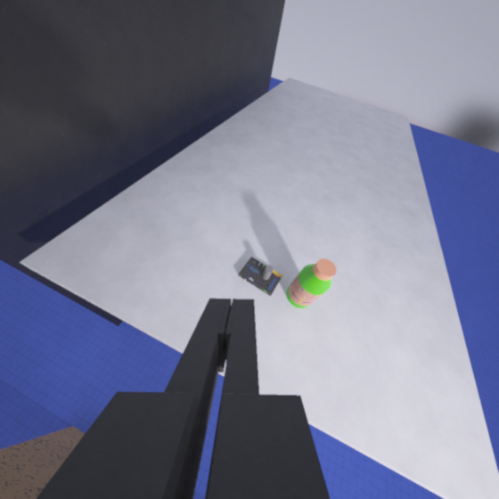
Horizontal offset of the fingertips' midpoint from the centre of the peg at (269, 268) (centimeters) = 15.0
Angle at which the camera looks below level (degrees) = 54
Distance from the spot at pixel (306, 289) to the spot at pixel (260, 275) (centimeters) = 9.9
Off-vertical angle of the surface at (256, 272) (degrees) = 90
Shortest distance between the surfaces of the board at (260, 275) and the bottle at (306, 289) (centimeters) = 2.0
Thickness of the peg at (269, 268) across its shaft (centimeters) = 1.4
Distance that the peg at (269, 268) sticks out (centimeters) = 3.1
